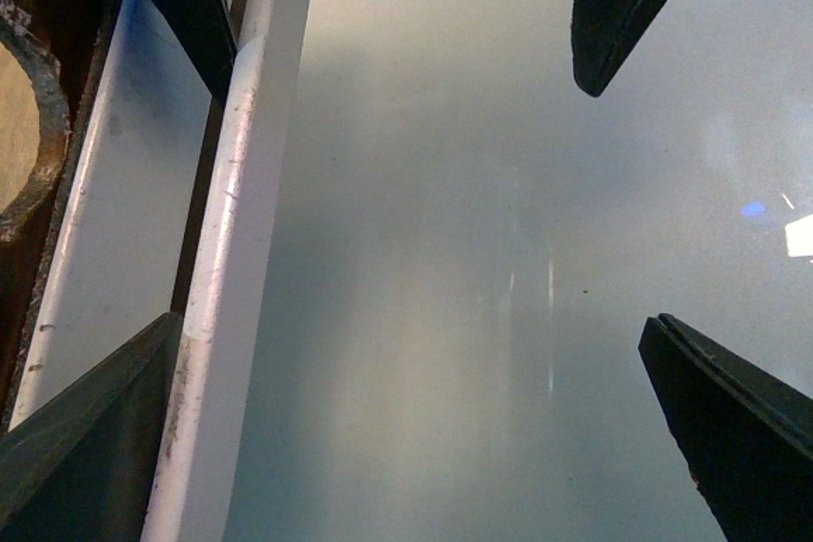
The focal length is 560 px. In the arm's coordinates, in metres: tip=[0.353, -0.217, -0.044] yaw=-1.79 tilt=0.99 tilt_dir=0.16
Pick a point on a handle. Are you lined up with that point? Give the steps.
Handle: pixel (240, 211)
Going straight down, the gripper lands at: (558, 388)
Error right in the image ~ -0.020 m
Error up in the image ~ 0.018 m
Image right, in the arm's axes = (cos(yaw), sin(yaw)) = (cos(-1.79), sin(-1.79)) = (-0.217, -0.976)
Image up, in the arm's axes = (-sin(yaw), cos(yaw)) = (0.976, -0.217)
Move = error right * image right + error up * image up = -0.020 * (-0.217, -0.976) + 0.018 * (0.976, -0.217) = (0.022, 0.016) m
Target = tip + move = (0.353, -0.217) + (0.022, 0.016) = (0.375, -0.201) m
Distance to move = sqrt(0.022**2 + 0.016**2) = 0.027 m
Lined up (within 0.02 m)? 0.027 >= 0.02, so no
